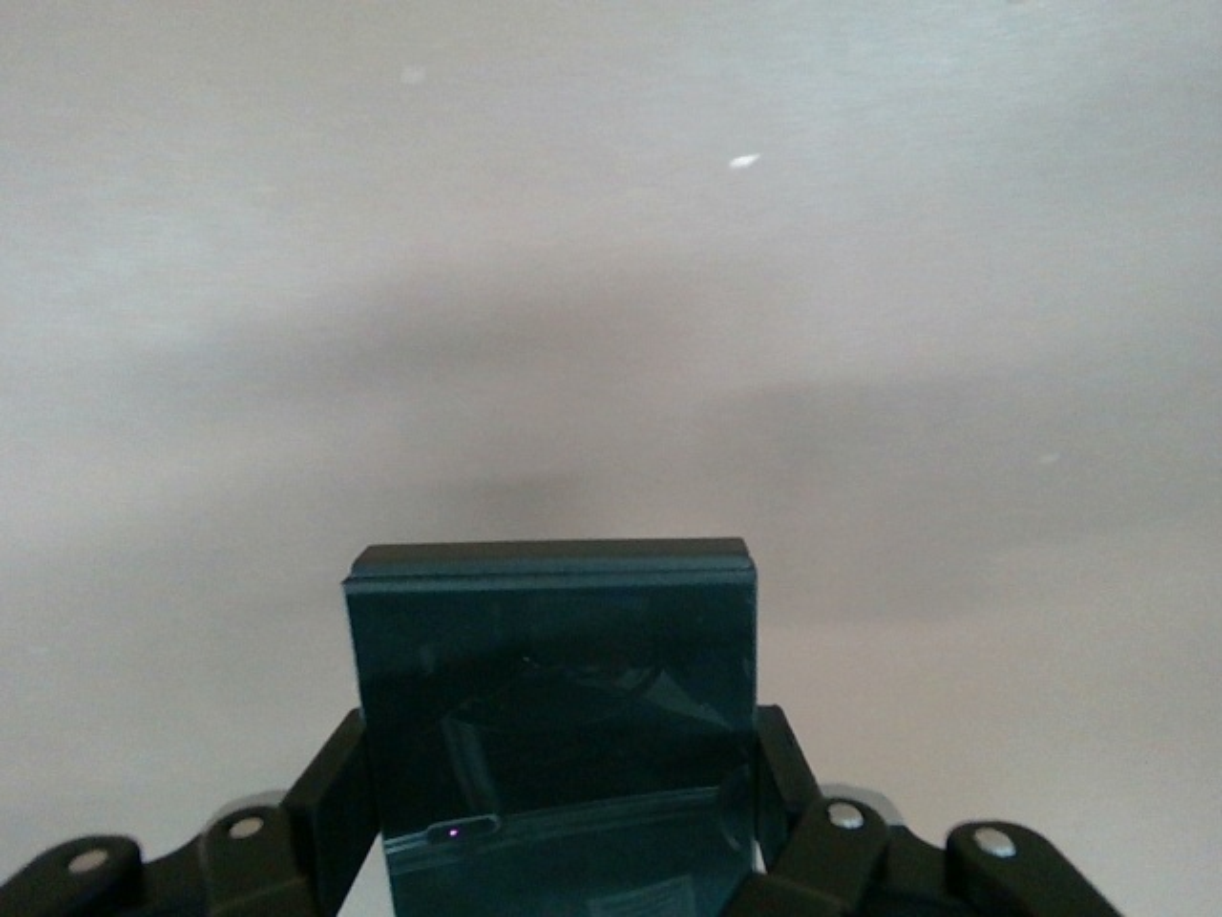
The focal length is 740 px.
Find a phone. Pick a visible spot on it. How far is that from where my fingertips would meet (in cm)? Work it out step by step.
Where the fingertips would meet: pixel (566, 730), depth ≈ 16.4 cm
Phone: pixel (558, 688), depth ≈ 13.4 cm
Ahead = object depth - fingertip depth = 13.4 - 16.4 = -3.0 cm
Right of the fingertips ≈ 0.1 cm
Down from the fingertips ≈ -1.9 cm
Distance = √(ahead² + right² + down²) = √((-3.0)² + 0.1² + (-1.9)²) = 3.6 cm
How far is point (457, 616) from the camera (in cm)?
13.1
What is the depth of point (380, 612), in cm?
13.1
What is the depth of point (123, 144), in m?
0.222
